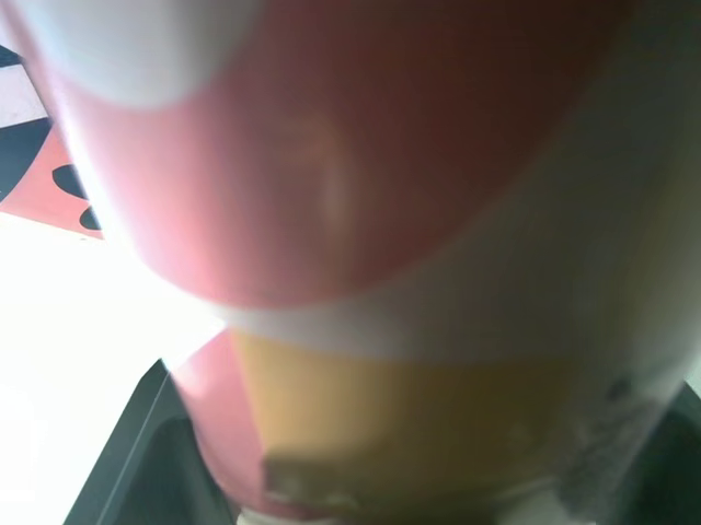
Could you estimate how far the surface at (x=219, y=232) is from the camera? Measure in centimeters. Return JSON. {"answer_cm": 7.2}
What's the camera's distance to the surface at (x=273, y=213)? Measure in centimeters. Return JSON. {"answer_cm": 6.8}
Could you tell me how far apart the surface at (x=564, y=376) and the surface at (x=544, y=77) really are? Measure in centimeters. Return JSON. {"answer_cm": 4.2}
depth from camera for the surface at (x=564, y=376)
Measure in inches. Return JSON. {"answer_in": 2.4}
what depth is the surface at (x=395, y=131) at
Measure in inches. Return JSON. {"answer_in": 2.4}
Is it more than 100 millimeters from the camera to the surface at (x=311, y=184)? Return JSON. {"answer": false}
